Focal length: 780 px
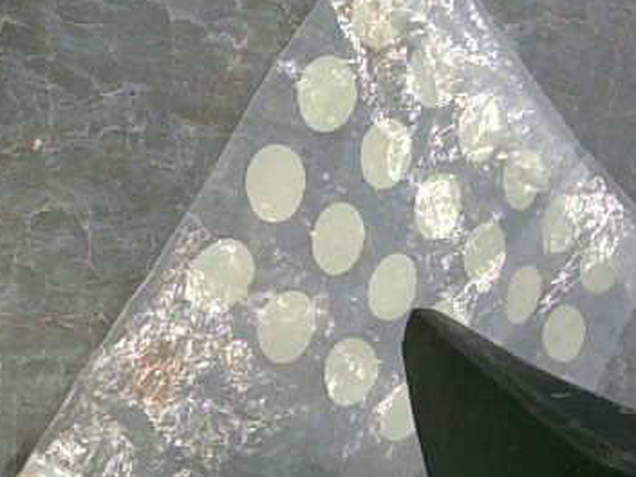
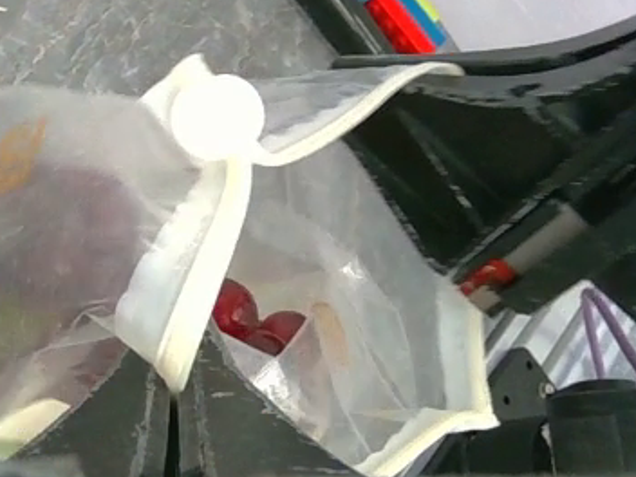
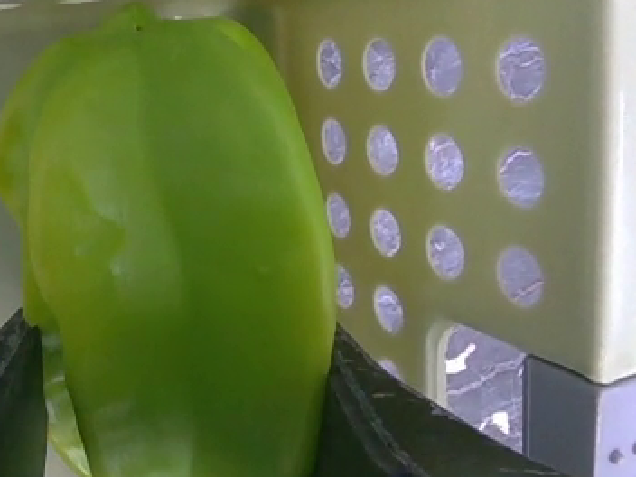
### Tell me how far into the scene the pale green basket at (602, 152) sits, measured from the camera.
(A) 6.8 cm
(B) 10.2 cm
(B)

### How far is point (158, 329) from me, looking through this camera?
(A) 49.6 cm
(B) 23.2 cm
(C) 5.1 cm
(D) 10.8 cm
(D)

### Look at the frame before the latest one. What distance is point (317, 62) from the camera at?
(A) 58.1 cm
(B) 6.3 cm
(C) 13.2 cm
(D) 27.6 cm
(A)

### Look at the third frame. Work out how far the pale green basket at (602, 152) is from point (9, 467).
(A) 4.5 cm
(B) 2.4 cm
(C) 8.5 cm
(C)

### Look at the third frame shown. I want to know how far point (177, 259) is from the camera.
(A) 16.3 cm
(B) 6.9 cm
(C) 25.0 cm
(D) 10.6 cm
(D)

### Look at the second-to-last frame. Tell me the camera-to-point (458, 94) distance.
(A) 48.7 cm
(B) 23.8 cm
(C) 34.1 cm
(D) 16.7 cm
(B)

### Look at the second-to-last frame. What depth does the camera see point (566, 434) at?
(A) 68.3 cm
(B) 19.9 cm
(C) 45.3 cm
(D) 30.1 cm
(C)

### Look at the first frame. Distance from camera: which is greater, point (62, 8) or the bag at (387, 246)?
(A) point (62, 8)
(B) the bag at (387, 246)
(B)

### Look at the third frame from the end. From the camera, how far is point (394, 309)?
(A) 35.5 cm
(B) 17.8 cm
(A)

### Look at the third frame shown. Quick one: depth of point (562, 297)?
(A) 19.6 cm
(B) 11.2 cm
(B)

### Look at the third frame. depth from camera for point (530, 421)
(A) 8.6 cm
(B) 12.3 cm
(B)

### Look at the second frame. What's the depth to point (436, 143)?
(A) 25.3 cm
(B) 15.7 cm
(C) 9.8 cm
(A)

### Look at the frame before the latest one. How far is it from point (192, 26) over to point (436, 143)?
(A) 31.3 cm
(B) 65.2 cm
(A)

